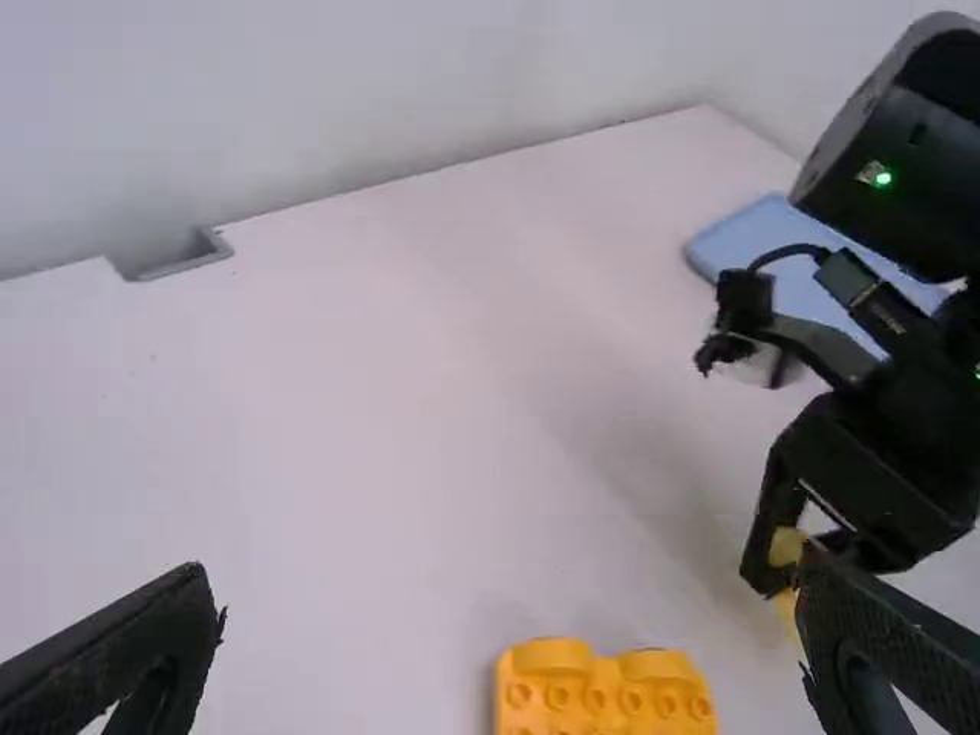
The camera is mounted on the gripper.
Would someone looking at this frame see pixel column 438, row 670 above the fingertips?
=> no
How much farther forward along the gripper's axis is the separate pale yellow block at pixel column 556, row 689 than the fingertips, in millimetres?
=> 87 millimetres
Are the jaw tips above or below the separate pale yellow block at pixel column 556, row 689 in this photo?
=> above
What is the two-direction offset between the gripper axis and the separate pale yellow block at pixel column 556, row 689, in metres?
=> right by 0.021 metres / down by 0.145 metres
